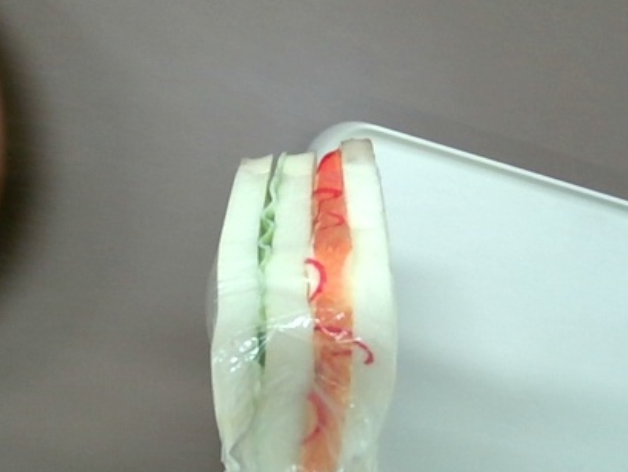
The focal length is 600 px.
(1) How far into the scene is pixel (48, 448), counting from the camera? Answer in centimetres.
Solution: approximately 40.8 centimetres
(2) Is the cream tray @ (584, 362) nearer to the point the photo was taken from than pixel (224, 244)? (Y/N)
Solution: N
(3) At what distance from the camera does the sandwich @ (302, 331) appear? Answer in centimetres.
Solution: approximately 14.4 centimetres
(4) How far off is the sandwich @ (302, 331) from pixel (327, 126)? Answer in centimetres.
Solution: approximately 27.2 centimetres
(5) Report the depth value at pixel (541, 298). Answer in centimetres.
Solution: approximately 39.5 centimetres
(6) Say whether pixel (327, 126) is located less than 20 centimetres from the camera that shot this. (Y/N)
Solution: N
